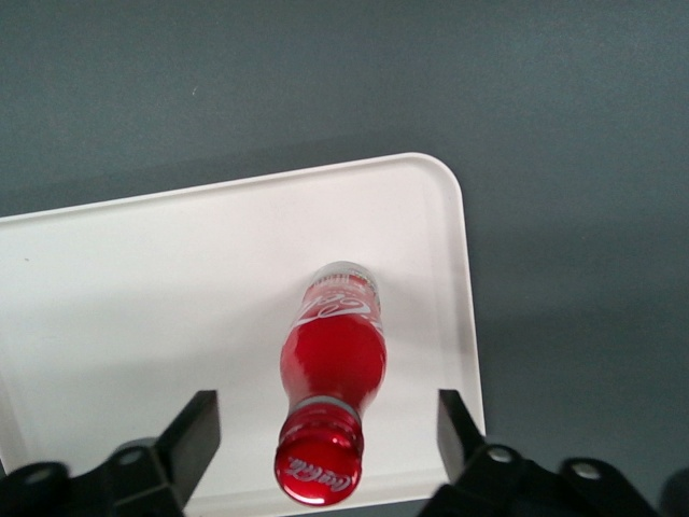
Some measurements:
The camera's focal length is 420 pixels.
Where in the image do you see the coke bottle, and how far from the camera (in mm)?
(332, 366), 167 mm
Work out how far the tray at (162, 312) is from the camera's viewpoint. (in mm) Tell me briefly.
It's roughly 313 mm from the lens.
